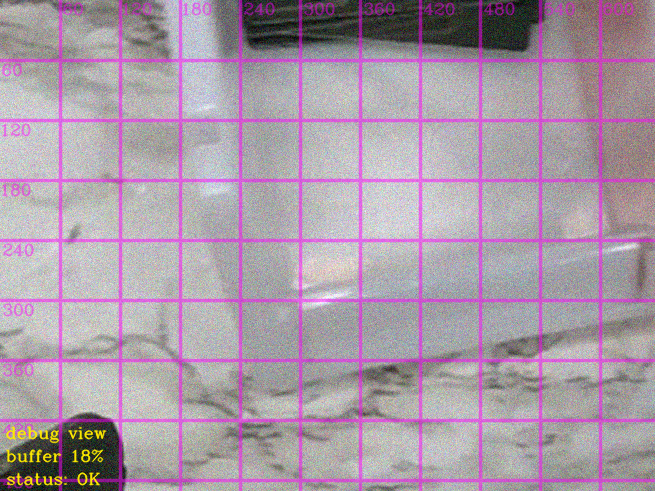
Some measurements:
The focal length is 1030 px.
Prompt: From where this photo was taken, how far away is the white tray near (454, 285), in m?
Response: 0.258 meters

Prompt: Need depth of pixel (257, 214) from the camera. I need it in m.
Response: 0.254 meters

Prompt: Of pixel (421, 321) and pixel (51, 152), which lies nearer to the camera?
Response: Pixel (421, 321)

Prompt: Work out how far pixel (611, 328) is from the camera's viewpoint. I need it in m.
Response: 0.299 meters

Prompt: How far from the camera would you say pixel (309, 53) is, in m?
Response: 0.314 meters

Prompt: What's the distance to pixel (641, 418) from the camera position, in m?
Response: 0.294 meters

